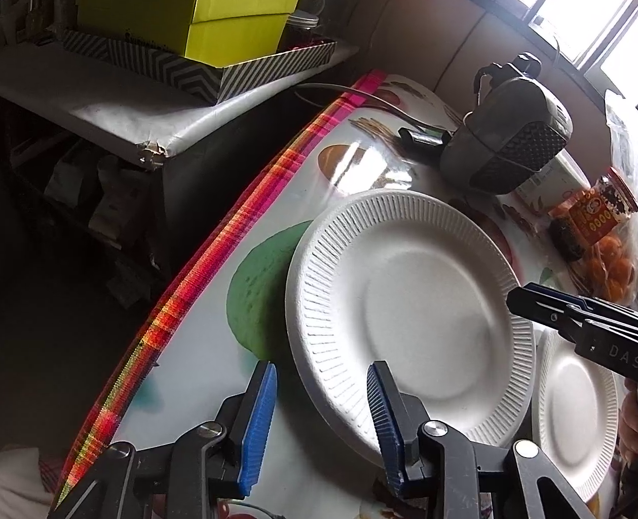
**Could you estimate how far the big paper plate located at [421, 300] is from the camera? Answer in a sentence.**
The distance from the camera to the big paper plate located at [421, 300] comes out to 18.3cm.

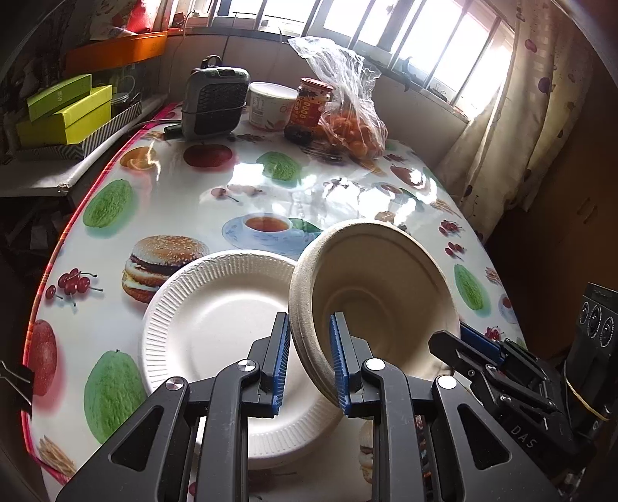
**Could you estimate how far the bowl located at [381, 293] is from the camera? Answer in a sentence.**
The distance from the camera to the bowl located at [381, 293] comes out to 18.4cm.

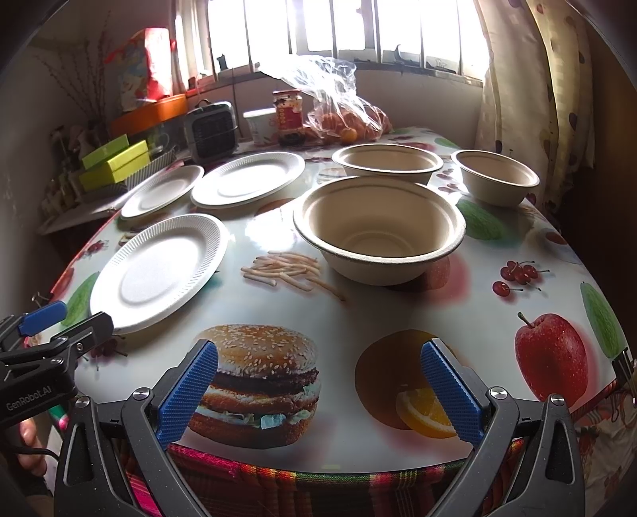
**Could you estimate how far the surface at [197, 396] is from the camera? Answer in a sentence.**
The distance from the camera to the surface at [197, 396] comes out to 8.1cm.

